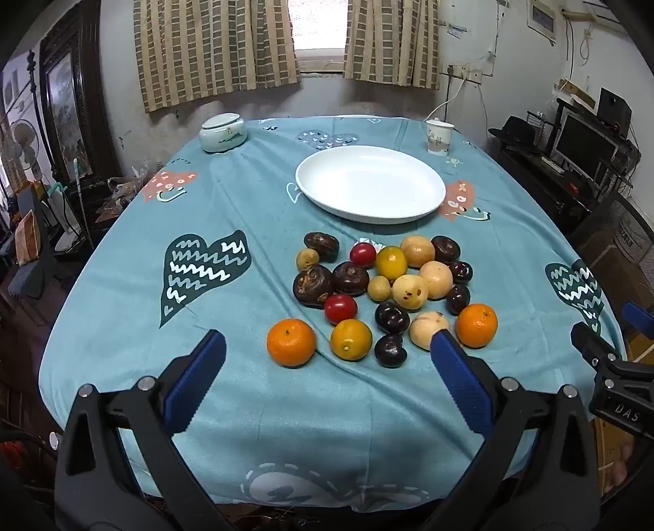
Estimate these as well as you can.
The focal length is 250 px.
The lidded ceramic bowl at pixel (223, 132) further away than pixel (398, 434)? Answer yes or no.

yes

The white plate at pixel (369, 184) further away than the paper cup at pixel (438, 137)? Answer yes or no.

no

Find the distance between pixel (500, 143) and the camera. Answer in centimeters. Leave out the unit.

114

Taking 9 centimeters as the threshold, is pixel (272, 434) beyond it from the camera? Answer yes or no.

yes

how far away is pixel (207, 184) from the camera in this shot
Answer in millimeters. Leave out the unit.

457

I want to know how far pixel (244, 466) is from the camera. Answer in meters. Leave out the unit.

0.14

